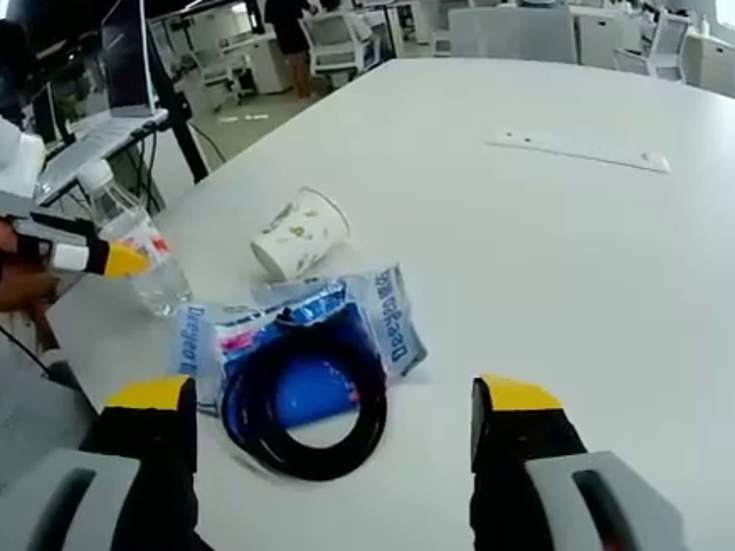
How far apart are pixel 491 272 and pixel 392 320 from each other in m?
0.108

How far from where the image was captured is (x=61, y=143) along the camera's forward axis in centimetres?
87.1

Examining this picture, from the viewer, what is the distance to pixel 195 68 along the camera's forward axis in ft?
12.773

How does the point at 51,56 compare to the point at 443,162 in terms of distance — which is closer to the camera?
the point at 443,162

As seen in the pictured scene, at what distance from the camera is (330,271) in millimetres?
350

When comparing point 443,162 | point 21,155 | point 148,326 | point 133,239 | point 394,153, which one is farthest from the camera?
point 394,153

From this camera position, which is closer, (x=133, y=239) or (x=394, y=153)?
(x=133, y=239)

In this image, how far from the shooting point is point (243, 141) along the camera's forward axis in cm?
278.6

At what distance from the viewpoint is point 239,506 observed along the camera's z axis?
19.3 cm

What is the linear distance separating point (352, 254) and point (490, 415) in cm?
28.4

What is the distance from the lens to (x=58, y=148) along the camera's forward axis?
0.837 meters

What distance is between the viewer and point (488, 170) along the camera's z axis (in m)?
0.433

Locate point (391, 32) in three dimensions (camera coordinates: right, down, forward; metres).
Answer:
(0.313, -2.436, 3.003)

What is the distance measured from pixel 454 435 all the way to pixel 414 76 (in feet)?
2.846

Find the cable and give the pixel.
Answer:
[305, 400]

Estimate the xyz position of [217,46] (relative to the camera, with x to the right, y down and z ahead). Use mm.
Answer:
(-2030, -3161, 3862)

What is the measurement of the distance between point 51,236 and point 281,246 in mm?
202

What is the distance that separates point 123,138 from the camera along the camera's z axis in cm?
41.5
